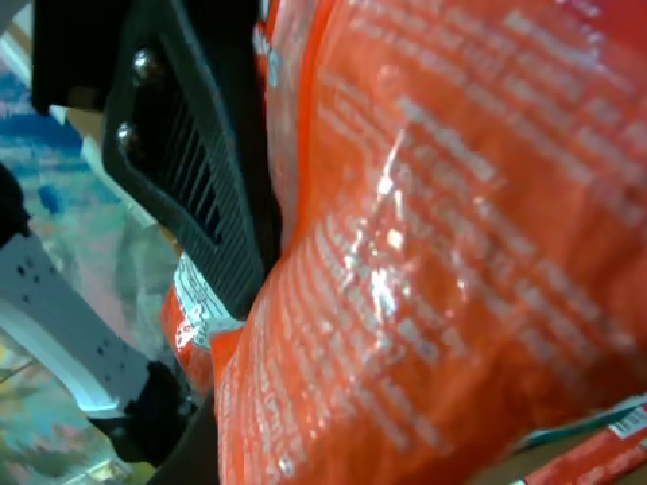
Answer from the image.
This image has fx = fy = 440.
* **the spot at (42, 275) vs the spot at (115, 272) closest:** spot at (42, 275)
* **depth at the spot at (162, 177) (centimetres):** 10.4
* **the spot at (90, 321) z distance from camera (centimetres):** 39.1
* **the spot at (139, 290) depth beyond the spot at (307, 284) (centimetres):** 97.3
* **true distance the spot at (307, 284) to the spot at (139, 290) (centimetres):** 107.8
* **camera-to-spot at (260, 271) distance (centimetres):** 7.7
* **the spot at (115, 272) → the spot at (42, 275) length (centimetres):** 70.5
